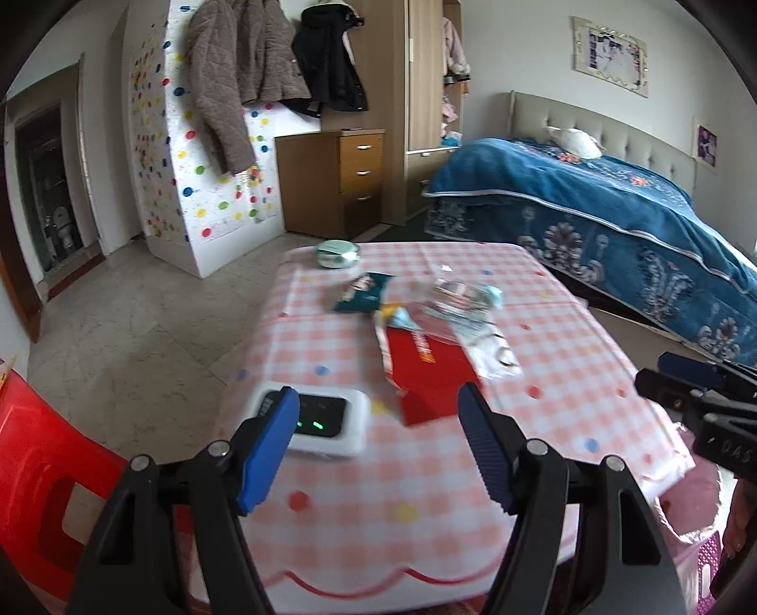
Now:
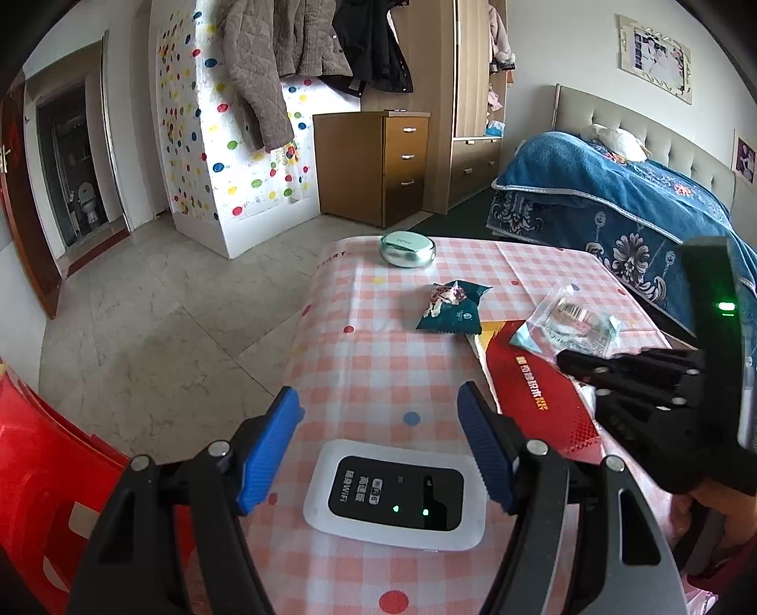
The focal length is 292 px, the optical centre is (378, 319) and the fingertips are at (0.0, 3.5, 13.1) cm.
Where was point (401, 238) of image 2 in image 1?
[330, 245]
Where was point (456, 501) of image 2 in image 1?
[342, 419]
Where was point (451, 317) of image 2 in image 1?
[360, 300]
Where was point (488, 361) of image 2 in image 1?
[387, 330]
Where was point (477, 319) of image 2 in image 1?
[380, 300]
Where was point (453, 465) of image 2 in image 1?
[342, 395]
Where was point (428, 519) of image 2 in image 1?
[320, 429]
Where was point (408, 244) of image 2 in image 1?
[335, 250]
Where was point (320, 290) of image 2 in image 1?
[267, 291]
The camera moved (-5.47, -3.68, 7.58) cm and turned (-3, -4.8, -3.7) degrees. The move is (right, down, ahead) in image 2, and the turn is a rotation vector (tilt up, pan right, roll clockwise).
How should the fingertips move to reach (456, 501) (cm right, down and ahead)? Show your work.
In image 1: (342, 419)
Lens distortion: too large to triangulate
Depth by eye ≈ 12.9 cm
Right of the camera ≈ 4.2 cm
Down from the camera ≈ 9.6 cm
Offset = (right, down, depth) − fingertips = (4.2, 9.6, 12.9) − (0.0, 3.5, 13.1) = (4.2, 6.1, -0.2) cm
Would the fingertips close on that exact spot? no
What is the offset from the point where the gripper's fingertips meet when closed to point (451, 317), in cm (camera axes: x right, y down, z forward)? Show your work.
In image 1: (360, 300)
Lens distortion: small
With the camera's turn undone = (360, 300) rotated by (3, 4.8, 3.7) degrees = (386, 284)
Parallax in x = 386 − 451 = -65 px
Pixels from centre = 386 − 378 = 8 px
Depth = (focal length × move right − pixels from centre × move ahead) ÷ parallax = (292 × (-5.47) − 8 × 7.58) ÷ (-65) = (-1597.24 − 60.64) ÷ (-65) = -1657.88 ÷ (-65) = 25.5 cm
Right of the camera ≈ 6.6 cm
Down from the camera ≈ -0.1 cm
Offset = (right, down, depth) − fingertips = (6.6, -0.1, 25.5) − (0.0, 3.5, 13.1) = (6.6, -3.6, 12.4) cm
Would the fingertips close on that exact spot? no
